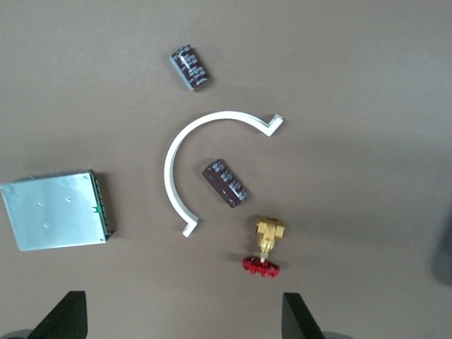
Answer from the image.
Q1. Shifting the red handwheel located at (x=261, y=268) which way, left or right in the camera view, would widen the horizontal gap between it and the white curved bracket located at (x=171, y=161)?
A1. Right.

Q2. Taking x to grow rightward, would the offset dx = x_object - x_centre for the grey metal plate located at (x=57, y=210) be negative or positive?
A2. Negative.

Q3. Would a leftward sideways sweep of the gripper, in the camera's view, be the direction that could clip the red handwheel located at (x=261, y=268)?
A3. No.

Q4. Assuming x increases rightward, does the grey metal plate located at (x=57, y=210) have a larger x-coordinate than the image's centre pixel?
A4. No.

